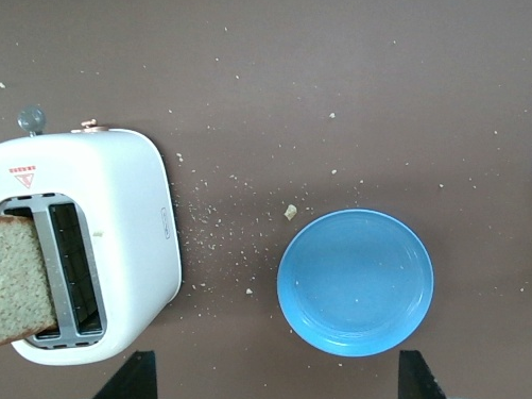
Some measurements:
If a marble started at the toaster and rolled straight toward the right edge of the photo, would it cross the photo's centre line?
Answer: yes
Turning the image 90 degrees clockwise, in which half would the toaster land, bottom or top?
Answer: top
